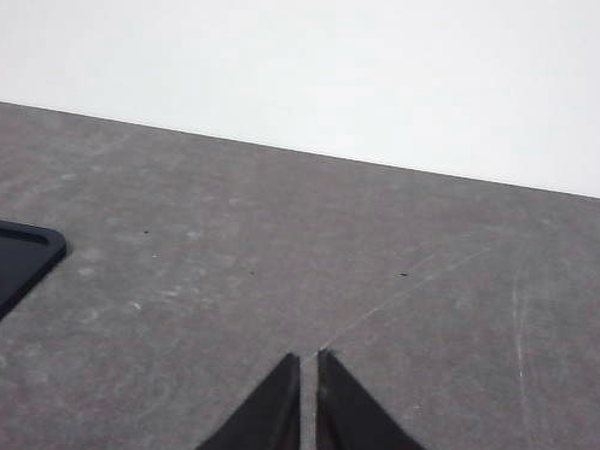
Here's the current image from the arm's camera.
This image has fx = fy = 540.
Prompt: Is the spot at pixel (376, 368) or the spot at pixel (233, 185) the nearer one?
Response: The spot at pixel (376, 368).

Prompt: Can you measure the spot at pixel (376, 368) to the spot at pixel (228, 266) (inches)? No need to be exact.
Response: Somewhere around 6in.

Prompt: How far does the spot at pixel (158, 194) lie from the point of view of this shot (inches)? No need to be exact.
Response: Looks like 22in.

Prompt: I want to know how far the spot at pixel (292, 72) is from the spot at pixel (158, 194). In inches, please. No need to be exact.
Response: Estimated: 10in.

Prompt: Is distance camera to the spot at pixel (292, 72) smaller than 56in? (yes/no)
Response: Yes

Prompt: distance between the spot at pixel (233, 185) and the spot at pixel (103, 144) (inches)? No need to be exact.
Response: About 7in, straight-line.

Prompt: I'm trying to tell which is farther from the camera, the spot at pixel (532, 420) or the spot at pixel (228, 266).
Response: I think the spot at pixel (228, 266).

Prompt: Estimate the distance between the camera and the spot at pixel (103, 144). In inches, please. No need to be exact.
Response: 26in from the camera.

